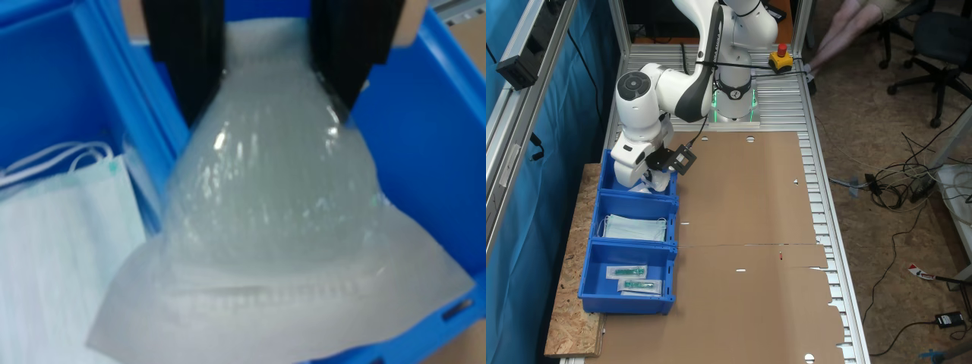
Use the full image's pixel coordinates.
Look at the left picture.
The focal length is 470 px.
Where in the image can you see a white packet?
[281,242]

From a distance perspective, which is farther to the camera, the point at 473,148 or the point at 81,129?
the point at 81,129

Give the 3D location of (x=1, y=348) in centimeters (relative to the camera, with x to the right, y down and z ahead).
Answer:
(-13.1, 9.1, 25.5)

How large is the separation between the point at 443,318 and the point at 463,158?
85mm

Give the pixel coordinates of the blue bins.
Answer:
[449, 151]

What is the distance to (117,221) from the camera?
0.293 meters

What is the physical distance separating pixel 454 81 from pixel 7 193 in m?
0.261

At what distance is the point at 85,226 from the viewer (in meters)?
0.289

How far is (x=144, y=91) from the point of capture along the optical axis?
208 mm

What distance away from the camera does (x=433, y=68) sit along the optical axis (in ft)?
0.791

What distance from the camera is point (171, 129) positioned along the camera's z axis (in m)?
0.204

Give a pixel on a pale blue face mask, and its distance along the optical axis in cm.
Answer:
(61, 251), 28.1 cm

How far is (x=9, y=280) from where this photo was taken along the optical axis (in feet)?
0.887

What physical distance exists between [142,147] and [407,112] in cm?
15.7

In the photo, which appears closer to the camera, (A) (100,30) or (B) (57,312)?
(A) (100,30)

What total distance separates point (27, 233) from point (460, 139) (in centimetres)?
25.0

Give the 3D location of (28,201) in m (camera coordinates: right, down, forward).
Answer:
(-0.133, 0.013, 0.290)

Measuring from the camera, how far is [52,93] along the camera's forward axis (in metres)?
0.270

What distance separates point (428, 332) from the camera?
239mm

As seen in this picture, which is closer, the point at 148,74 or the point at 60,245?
the point at 148,74
